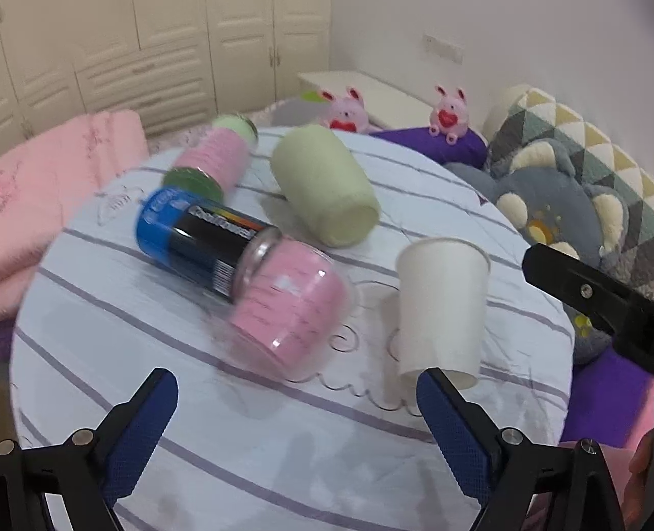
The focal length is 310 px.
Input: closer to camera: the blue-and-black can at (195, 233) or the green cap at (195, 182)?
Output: The blue-and-black can is closer to the camera.
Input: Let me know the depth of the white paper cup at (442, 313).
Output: 17.8 cm, roughly.
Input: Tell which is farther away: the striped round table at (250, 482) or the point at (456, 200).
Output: The point at (456, 200).
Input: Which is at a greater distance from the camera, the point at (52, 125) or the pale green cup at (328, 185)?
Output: Probably the point at (52, 125).
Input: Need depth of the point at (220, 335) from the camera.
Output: About 21.3 cm.
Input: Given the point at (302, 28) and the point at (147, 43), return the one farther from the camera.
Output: That would be the point at (302, 28).
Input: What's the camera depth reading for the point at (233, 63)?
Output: Looks like 155.7 cm.
